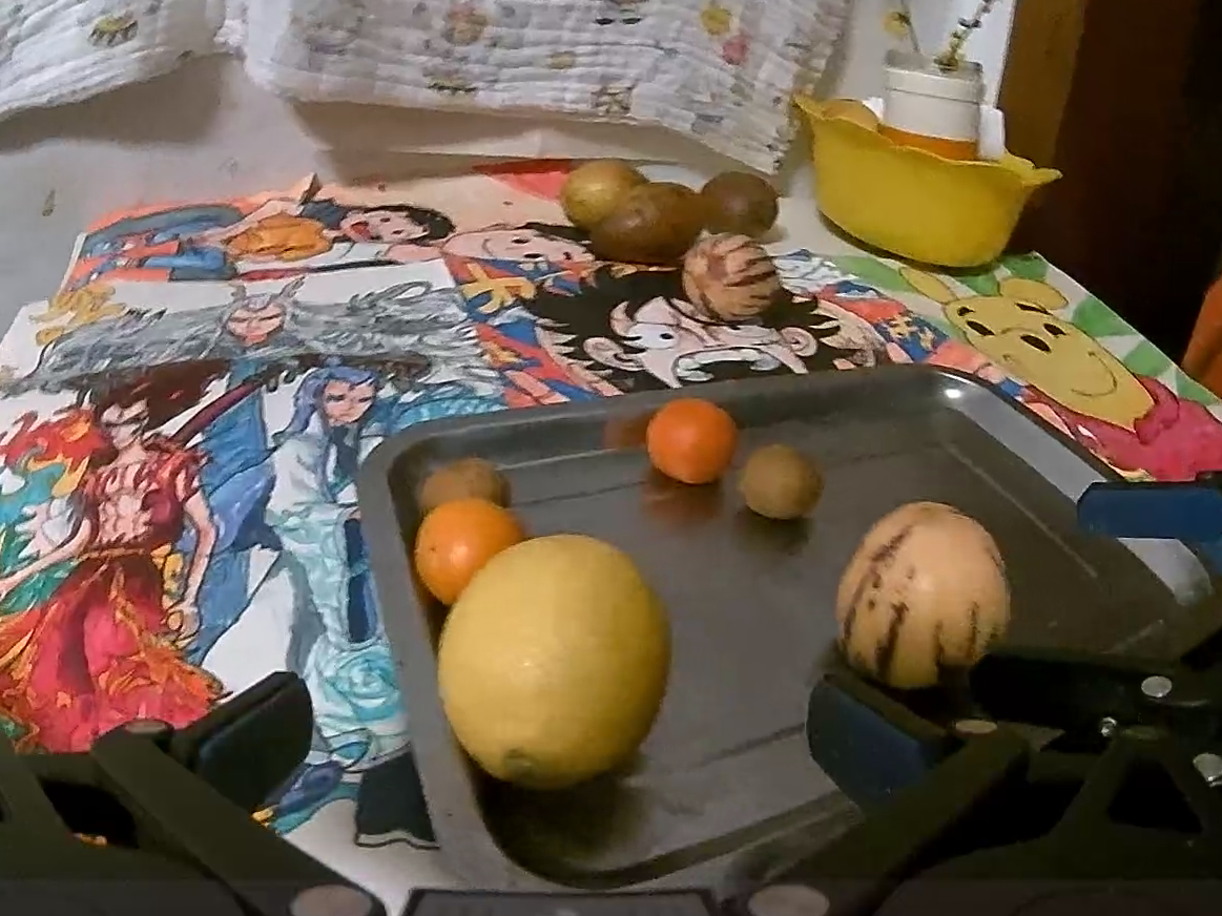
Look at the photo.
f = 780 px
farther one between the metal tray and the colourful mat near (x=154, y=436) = The metal tray
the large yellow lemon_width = 5.2 centimeters
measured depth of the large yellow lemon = 15.8 centimeters
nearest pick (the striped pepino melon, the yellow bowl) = The striped pepino melon
